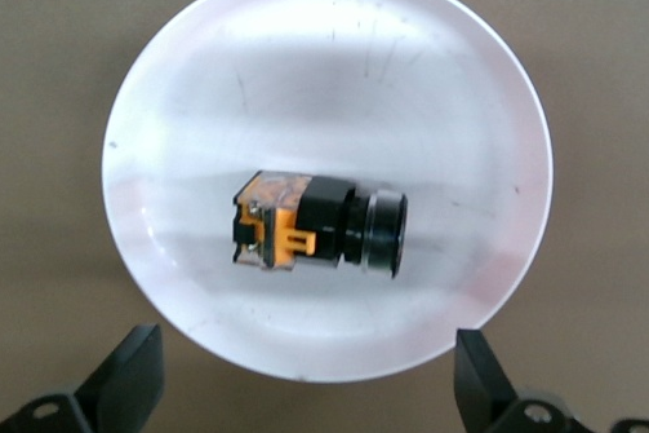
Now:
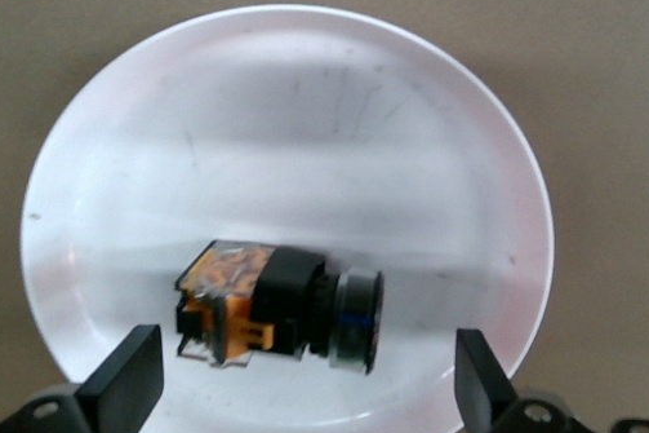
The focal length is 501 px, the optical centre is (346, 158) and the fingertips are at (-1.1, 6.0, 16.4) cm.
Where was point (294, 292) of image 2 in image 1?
[332, 207]
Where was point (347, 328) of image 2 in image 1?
[377, 239]
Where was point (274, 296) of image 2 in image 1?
[315, 210]
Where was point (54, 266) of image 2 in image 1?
[127, 191]
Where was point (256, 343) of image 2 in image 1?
[300, 249]
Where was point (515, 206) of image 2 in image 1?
[520, 142]
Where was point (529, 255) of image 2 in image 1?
[531, 186]
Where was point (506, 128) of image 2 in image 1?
[513, 72]
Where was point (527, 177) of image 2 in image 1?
[531, 116]
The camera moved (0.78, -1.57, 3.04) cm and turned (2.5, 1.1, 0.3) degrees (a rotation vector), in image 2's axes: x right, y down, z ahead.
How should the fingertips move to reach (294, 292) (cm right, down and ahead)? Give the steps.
Same point in image 1: (332, 207)
Lens distortion: small
Corrected for the turn = (332, 207) rotated by (-2.5, -1.1, -0.3) degrees = (323, 229)
Parallax in y = 229 − 292 = -63 px
Pixels from centre = 229 − 158 = 71 px
Depth = (focal length × move down − pixels from centre × move ahead) ÷ parallax = (501 × (-1.57) − 71 × 3.04) ÷ (-63) = (-786.57 − 215.84) ÷ (-63) = -1002.41 ÷ (-63) = 15.9 cm
Right of the camera = (x − centre x) × depth ÷ focal length = (294 − 346) × 15.9 ÷ 501 = -1.7 cm
Down from the camera = (y − centre y) × depth ÷ focal length = (292 − 158) × 15.9 ÷ 501 = 4.3 cm
Offset = (right, down, depth) − fingertips = (-1.7, 4.3, 15.9) − (-1.1, 6.0, 16.4) = (-0.6, -1.7, -0.5) cm
Is that point where the fingertips would close? maybe
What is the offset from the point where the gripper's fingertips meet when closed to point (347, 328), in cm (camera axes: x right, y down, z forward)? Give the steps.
Same point in image 1: (377, 239)
Lens distortion: small
Corrected for the turn = (377, 239) rotated by (-2.5, -1.1, -0.3) degrees = (368, 261)
Parallax in y = 261 − 328 = -67 px
Pixels from centre = 261 − 158 = 103 px
Depth = (focal length × move down − pixels from centre × move ahead) ÷ parallax = (501 × (-1.57) − 103 × 3.04) ÷ (-67) = (-786.57 − 313.12) ÷ (-67) = -1099.69 ÷ (-67) = 16.4 cm
Right of the camera = (x − centre x) × depth ÷ focal length = (347 − 346) × 16.4 ÷ 501 = 0.0 cm
Down from the camera = (y − centre y) × depth ÷ focal length = (328 − 158) × 16.4 ÷ 501 = 5.6 cm
Offset = (right, down, depth) − fingertips = (0.0, 5.6, 16.4) − (-1.1, 6.0, 16.4) = (1.1, -0.4, 0.0) cm
Is that point where the fingertips would close? yes
